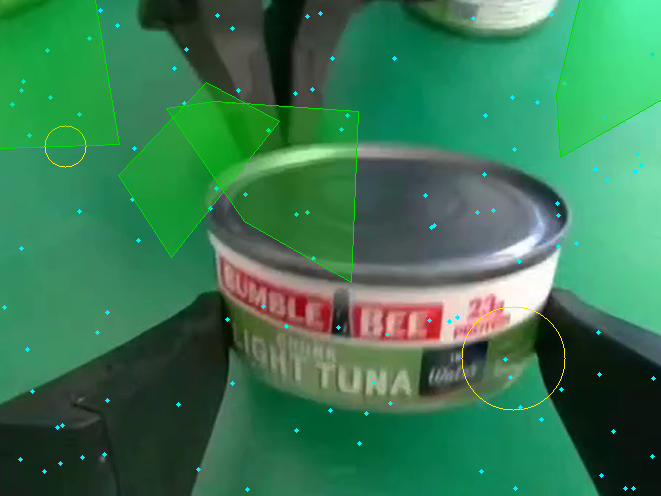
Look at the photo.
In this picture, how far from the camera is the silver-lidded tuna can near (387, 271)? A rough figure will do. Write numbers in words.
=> eighty-two millimetres
